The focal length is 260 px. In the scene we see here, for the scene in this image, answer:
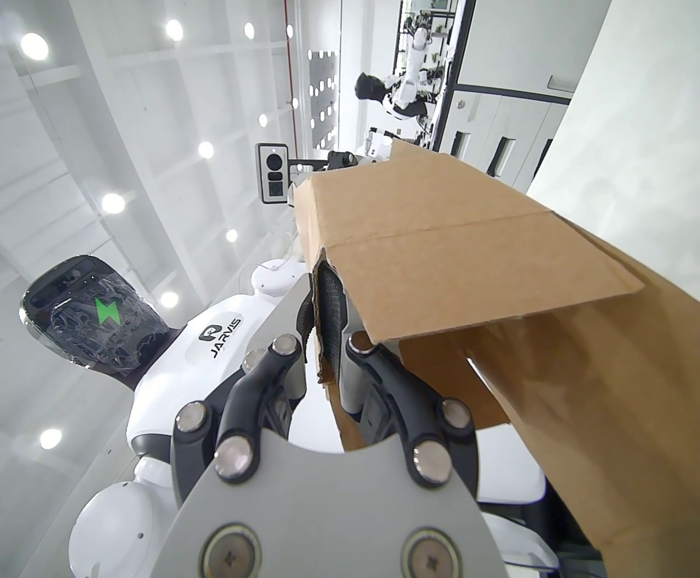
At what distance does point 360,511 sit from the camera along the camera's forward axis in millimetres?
51

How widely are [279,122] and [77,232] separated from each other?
13.251 feet

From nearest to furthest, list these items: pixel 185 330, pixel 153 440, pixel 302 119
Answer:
pixel 153 440
pixel 185 330
pixel 302 119

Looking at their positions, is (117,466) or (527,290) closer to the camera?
(527,290)

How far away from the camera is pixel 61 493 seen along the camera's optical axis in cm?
314.8

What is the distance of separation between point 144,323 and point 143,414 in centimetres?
17.1

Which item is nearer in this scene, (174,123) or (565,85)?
(565,85)

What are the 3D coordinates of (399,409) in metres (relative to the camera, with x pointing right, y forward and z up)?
(0.016, 0.069, -0.034)

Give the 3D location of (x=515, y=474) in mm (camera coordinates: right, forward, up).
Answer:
(265, 368, -283)

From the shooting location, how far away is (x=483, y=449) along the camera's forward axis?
388mm

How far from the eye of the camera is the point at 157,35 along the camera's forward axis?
3.579 metres

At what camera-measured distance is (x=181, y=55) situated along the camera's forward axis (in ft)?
12.448

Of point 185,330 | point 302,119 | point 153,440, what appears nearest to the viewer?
point 153,440

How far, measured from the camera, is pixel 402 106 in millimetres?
1600

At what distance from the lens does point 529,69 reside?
58.9 cm

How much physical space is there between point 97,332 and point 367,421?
519 millimetres

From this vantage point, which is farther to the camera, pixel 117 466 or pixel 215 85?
pixel 215 85

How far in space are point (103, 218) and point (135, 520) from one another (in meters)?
4.565

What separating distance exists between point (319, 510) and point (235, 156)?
5587mm

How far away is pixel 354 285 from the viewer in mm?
87

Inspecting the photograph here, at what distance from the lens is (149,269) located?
4.098 m

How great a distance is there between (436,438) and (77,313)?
560mm

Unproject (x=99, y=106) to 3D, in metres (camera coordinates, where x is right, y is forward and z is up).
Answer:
(-3.178, 3.240, 2.371)
